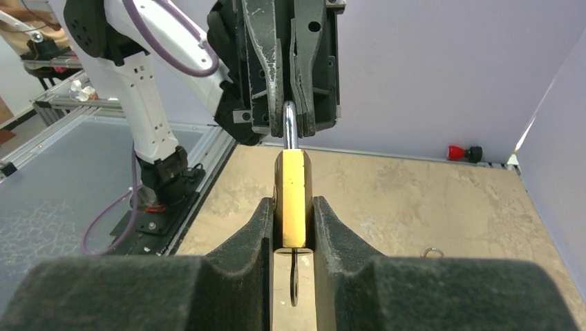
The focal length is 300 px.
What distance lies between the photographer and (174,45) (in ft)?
1.08

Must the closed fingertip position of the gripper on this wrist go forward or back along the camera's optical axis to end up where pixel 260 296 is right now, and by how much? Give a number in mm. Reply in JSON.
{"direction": "back", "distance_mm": 99}

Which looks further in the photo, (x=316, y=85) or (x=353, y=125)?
(x=353, y=125)

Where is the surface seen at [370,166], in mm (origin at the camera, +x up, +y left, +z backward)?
(10, -178, -744)

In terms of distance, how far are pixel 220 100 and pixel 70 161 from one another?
2.296 feet

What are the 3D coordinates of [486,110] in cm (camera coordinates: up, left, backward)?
(14.1, -44.3, -70.0)

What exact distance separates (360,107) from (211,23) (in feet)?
1.75

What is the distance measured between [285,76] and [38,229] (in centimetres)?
72.4

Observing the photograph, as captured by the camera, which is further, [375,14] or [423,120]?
[423,120]

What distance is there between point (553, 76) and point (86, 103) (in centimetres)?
134.3

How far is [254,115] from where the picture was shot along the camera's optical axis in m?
0.20

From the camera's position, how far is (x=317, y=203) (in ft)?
0.42

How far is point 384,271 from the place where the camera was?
0.03 meters

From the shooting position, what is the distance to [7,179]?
0.74 m

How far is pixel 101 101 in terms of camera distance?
3.434 ft

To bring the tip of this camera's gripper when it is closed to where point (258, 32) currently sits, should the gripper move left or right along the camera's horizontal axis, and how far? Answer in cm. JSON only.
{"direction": "left", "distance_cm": 2.2}

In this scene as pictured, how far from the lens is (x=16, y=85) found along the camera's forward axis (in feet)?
8.28

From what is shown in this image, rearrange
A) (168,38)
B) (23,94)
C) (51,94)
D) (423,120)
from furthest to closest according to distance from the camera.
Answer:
(23,94)
(51,94)
(423,120)
(168,38)

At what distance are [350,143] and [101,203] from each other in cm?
62.9

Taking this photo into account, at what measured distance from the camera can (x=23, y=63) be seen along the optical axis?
1503 mm

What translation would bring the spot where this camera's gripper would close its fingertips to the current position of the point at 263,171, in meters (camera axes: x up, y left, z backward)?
(0.013, 0.085, -0.599)

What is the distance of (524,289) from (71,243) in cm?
74.4

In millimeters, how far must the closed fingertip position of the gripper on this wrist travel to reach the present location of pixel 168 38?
280

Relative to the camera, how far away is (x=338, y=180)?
71.0 cm

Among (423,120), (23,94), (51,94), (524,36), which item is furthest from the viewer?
(23,94)

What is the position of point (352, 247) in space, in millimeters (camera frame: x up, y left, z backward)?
(-22, -15, -85)

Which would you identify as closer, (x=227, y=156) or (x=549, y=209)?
(x=549, y=209)
